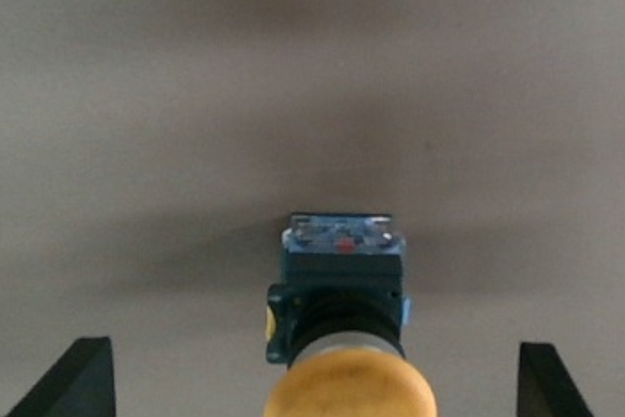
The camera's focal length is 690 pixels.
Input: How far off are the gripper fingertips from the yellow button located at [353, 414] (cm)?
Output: ~1.8 cm
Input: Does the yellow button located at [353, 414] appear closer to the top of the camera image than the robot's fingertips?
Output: no
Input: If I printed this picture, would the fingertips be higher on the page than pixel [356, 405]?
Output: yes
